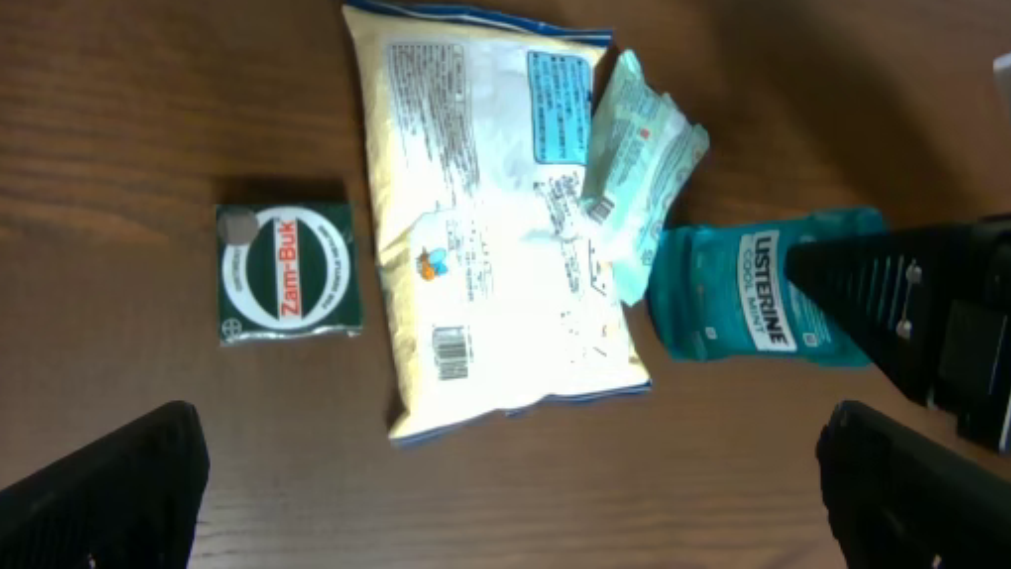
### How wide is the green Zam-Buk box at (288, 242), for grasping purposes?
About 0.060 m across.

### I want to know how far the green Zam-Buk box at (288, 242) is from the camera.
About 0.294 m from the camera.

